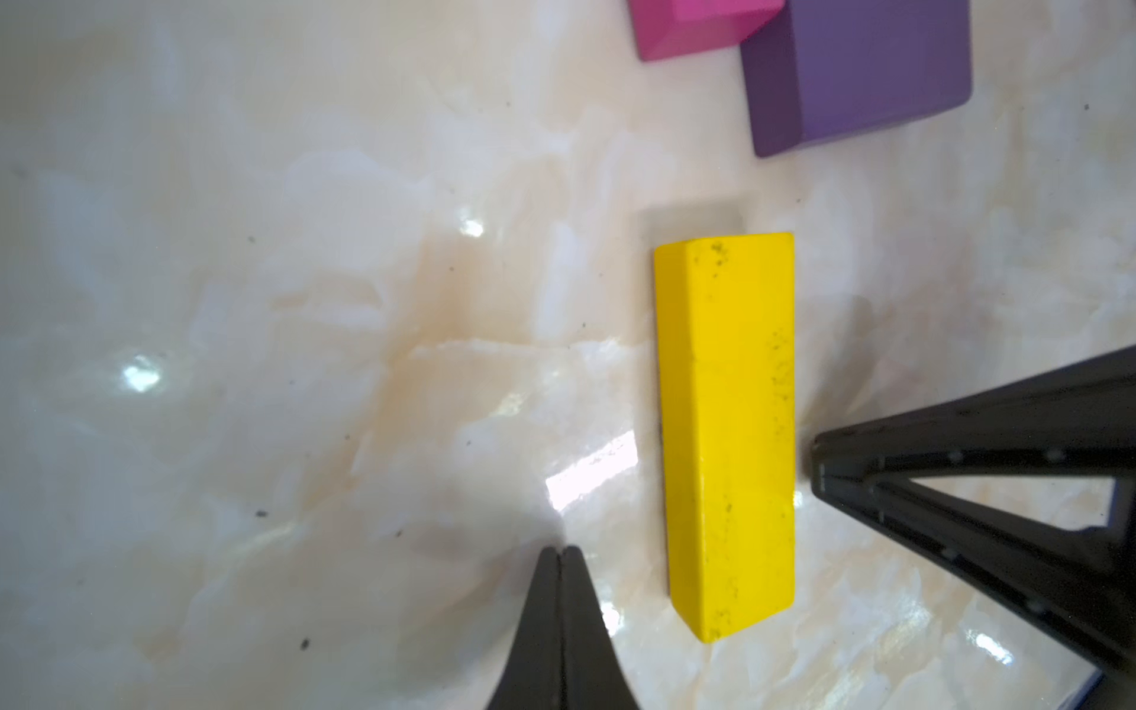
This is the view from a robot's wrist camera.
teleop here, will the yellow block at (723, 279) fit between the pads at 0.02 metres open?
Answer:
No.
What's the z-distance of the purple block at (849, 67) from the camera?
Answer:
I'd say 9.2 centimetres.
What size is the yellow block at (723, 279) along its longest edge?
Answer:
Around 9.1 centimetres, longest side.
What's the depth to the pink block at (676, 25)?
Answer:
Depth: 7.9 centimetres.
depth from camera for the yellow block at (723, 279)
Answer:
Roughly 8.6 centimetres.
